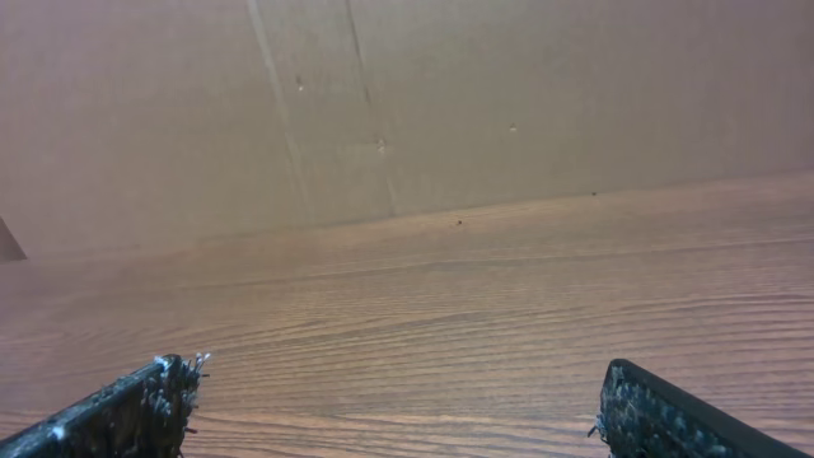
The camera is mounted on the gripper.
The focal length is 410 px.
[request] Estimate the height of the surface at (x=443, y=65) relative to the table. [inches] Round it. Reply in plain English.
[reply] It's 8 inches up.
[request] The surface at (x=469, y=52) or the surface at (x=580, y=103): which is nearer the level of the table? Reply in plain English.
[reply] The surface at (x=580, y=103) is lower.
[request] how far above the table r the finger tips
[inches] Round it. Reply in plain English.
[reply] I'd estimate 7 inches.
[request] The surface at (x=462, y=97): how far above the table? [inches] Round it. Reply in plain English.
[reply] Its height is 6 inches.
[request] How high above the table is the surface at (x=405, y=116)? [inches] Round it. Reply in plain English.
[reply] It's 6 inches up.
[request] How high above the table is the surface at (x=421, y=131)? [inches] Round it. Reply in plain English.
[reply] Its height is 5 inches.
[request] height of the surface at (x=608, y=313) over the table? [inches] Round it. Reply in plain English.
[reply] Its height is 0 inches.
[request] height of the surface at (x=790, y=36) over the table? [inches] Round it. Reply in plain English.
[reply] It's 6 inches up.
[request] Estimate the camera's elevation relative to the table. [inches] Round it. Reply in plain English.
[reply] The camera is at 10 inches.
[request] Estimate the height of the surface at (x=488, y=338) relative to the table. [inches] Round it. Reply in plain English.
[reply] It's 0 inches up.
